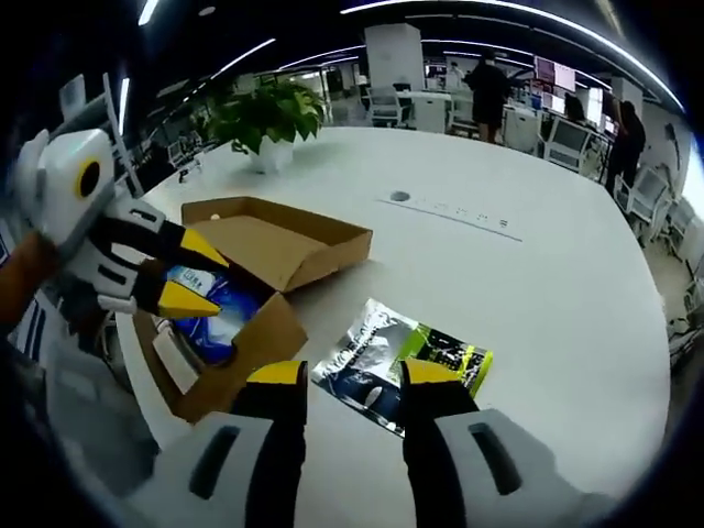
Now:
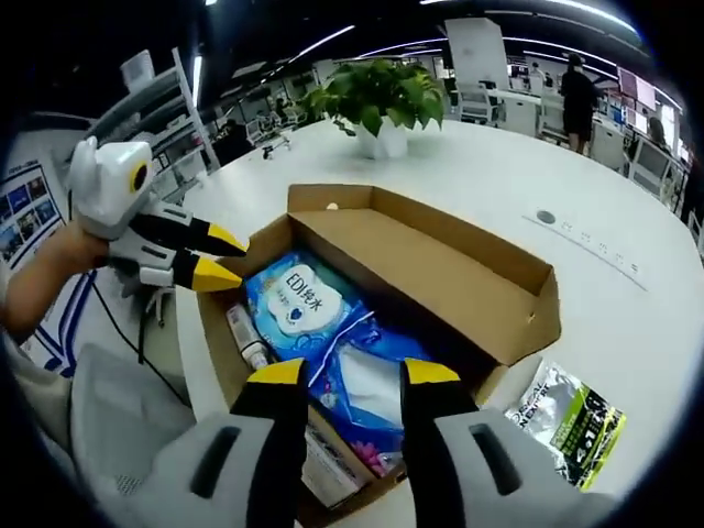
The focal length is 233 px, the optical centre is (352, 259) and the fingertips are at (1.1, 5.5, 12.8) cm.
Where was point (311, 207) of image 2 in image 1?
[199, 219]
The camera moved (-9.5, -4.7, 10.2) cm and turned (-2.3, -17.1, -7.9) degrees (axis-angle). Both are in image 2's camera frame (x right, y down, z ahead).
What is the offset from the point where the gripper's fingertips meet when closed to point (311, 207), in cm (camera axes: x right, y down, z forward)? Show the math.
In image 1: (199, 219)
Lens distortion: too large to triangulate
Depth by eye ≈ 31.9 cm
Right of the camera ≈ -5.8 cm
Down from the camera ≈ -7.4 cm
From the fingertips = (right, down, depth) − fingertips = (-5.8, -7.4, 31.9) − (1.1, 5.5, 12.8) = (-6.9, -12.9, 19.1) cm
Would the fingertips close on that exact spot? no
